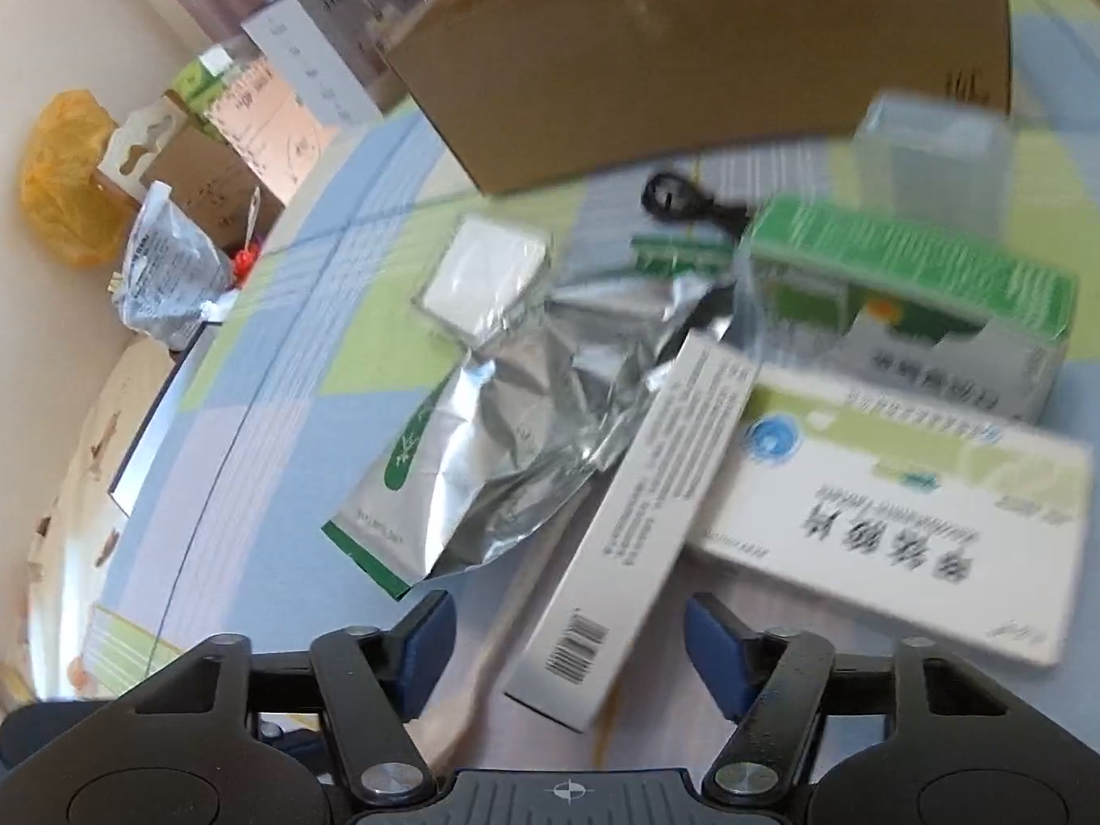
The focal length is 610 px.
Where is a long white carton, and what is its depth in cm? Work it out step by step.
Position in the image: (585, 634)
Endpoints: (597, 511), (678, 553)
Span in the image = sqrt((678 - 597)**2 + (553 - 511)**2) = 91 px
Actual span ~ 2.6 cm
Depth = focal length * actual span / span in the image = 610 * 2.6 / 91 = 17.4 cm
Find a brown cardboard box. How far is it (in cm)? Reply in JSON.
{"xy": [603, 37], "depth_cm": 25.4}
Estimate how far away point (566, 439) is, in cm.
22.2
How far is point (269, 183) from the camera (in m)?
1.06
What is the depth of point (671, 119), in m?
0.30
